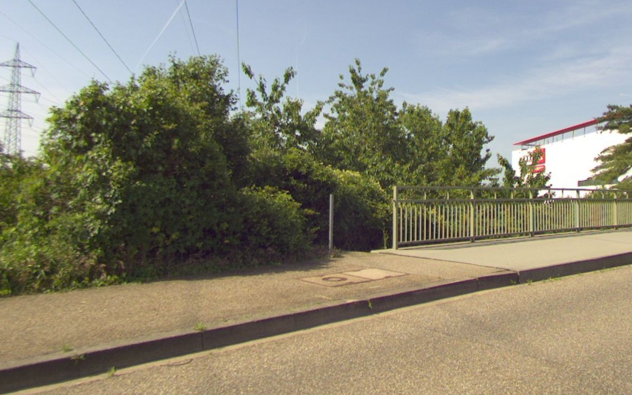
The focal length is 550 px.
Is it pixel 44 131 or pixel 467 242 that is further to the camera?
pixel 467 242

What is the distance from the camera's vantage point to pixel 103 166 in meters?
7.54

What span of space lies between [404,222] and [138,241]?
5.23 meters

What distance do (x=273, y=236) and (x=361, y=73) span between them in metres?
12.9

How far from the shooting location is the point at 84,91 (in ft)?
25.4

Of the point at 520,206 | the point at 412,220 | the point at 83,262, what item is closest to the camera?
the point at 83,262

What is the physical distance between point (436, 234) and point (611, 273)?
3529 mm

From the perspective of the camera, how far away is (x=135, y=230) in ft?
24.8

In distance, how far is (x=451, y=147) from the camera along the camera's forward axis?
2131cm

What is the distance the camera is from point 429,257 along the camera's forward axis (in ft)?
30.9

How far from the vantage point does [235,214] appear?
342 inches

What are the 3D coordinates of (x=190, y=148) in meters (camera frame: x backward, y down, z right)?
(-8.39, -0.72, -1.90)

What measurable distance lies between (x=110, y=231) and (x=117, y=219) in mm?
179

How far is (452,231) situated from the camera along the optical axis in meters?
13.7

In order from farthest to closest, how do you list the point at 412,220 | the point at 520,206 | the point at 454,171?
the point at 454,171, the point at 520,206, the point at 412,220

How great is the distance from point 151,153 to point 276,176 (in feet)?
11.7

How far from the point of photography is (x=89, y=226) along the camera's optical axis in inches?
289

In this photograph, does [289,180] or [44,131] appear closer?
[44,131]

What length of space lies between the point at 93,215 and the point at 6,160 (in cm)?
415

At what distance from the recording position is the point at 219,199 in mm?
8575

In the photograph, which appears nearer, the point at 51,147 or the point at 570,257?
the point at 51,147

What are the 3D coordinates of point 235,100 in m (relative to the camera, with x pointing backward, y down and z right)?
(-11.47, -1.95, -1.68)

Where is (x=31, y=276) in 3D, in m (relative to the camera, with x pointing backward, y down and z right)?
(-6.79, 0.90, -3.39)
